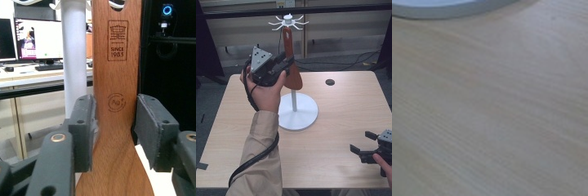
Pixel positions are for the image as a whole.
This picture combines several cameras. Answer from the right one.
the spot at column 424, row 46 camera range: 273 mm.
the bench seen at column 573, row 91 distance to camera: 216 mm.
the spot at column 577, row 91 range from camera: 216 mm.
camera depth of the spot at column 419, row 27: 291 mm.
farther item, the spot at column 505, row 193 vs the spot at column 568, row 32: The spot at column 568, row 32.
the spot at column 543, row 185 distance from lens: 178 mm.
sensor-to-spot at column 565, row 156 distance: 187 mm.
